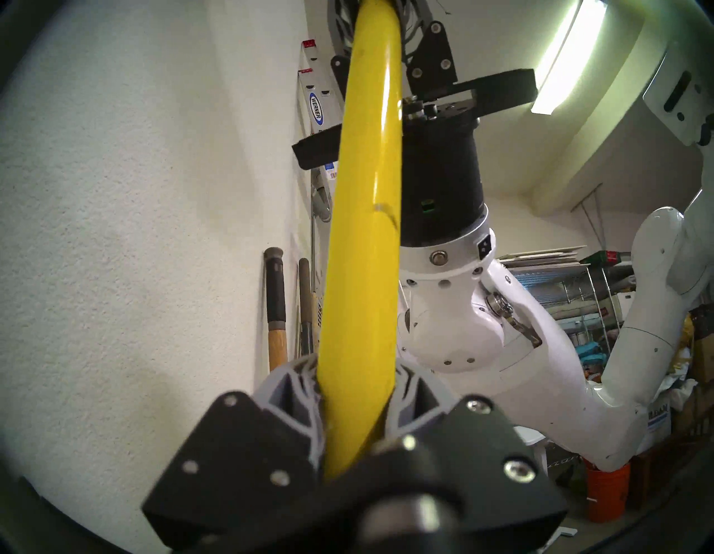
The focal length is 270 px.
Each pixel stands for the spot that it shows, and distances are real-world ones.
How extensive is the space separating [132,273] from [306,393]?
0.220 m

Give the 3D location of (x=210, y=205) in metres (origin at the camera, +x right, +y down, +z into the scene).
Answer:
(-0.203, -0.099, 0.365)

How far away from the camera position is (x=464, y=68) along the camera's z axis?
1887 mm

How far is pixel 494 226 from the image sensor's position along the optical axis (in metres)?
3.246

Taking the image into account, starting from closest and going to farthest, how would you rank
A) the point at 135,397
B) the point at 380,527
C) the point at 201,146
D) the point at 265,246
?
the point at 380,527, the point at 135,397, the point at 201,146, the point at 265,246

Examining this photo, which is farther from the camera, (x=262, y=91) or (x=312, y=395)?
(x=262, y=91)

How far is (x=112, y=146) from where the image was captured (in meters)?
0.183

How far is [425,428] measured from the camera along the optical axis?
0.238 ft

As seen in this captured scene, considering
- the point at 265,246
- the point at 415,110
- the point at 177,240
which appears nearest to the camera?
the point at 415,110

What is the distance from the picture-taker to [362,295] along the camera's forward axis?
0.292ft

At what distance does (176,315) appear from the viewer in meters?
0.274

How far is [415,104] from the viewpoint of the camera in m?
0.126

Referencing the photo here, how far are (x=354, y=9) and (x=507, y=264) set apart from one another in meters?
2.766

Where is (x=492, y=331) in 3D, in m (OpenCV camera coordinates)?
(0.100, 0.041, 0.190)

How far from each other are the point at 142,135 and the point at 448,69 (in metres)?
0.270

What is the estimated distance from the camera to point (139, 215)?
22.4 centimetres

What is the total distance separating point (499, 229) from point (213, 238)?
3.517 meters

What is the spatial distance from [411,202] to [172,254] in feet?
0.845

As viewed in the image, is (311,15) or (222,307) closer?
(222,307)

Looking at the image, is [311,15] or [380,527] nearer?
[380,527]

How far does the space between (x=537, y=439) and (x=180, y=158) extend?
157.4cm

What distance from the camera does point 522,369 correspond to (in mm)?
202

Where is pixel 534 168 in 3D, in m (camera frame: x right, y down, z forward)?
(2.143, -1.278, 2.981)
